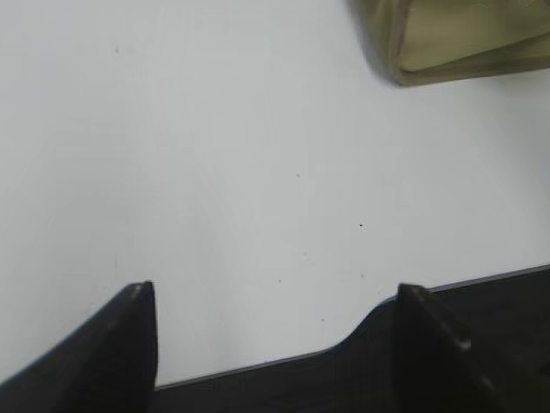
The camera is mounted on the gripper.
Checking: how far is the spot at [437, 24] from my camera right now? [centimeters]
37.5 cm
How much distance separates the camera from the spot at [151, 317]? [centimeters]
11.5 cm
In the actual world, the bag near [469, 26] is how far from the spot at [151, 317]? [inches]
13.6 in
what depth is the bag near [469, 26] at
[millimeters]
378 mm
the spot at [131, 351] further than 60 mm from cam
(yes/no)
Yes
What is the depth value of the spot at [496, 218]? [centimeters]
37.2 cm
